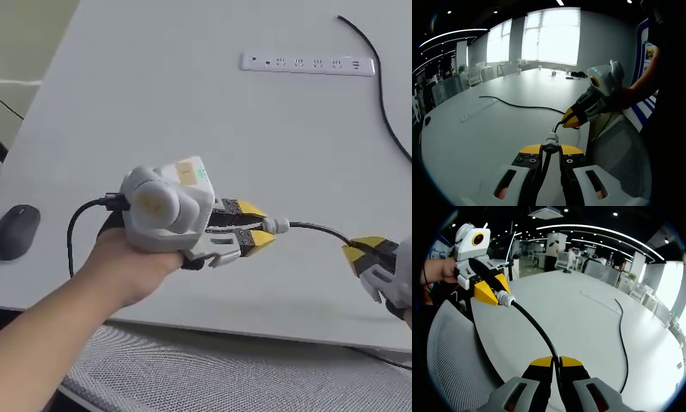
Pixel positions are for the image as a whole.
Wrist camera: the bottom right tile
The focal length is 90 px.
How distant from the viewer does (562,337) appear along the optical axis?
0.281 meters

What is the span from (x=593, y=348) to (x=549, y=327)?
0.542 ft

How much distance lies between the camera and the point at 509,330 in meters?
0.275

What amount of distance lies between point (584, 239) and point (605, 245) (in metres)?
1.341

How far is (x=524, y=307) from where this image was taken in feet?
1.247

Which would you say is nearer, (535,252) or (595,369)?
(595,369)

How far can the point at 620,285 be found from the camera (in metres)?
2.325

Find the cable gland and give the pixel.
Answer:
[504, 298]

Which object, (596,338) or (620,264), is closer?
(596,338)

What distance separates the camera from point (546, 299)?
44.6 centimetres

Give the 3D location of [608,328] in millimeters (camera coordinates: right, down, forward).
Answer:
(235, 67, 332)

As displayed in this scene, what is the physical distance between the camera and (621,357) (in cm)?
22.2

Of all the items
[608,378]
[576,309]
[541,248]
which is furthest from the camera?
[541,248]

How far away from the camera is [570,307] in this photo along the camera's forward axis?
420 mm

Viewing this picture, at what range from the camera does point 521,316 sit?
333 millimetres

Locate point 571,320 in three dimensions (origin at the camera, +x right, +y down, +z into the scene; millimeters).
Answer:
(73, 31, 348)

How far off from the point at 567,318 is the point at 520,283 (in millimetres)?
425

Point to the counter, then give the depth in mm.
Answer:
(583, 322), 348 mm

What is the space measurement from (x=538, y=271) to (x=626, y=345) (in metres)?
3.815

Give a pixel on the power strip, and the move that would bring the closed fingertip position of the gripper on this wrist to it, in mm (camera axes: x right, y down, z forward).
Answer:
(598, 301), offset (273, -129, 378)
